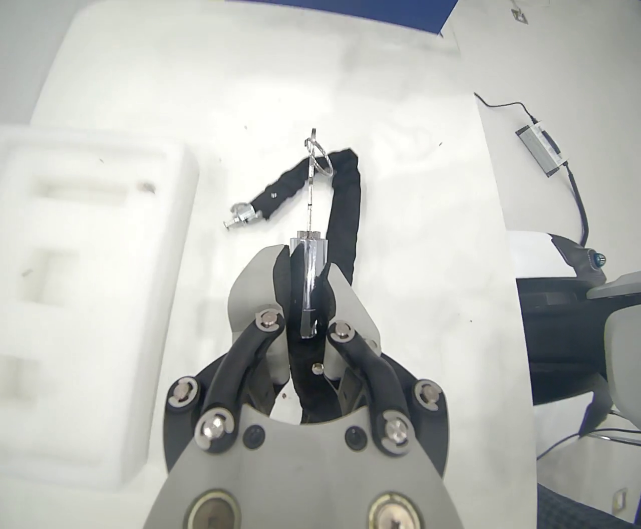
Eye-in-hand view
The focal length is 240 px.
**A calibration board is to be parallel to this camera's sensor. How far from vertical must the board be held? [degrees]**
73

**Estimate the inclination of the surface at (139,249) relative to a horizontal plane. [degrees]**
16

